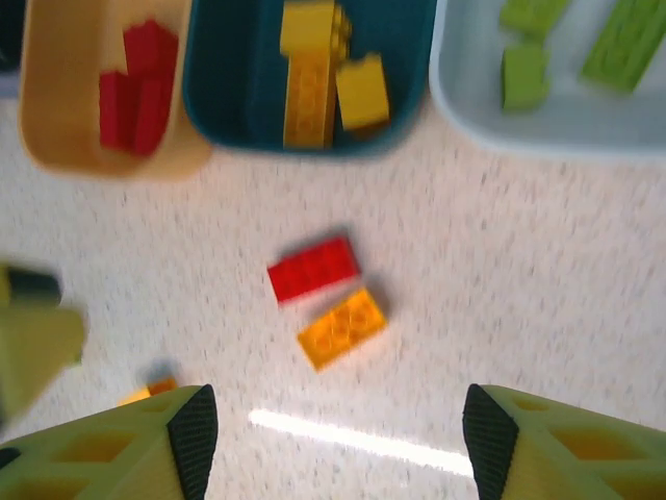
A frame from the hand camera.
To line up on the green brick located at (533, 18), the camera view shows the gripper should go up.
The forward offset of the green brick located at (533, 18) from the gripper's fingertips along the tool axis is 21.3 cm.
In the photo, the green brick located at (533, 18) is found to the right of the gripper.
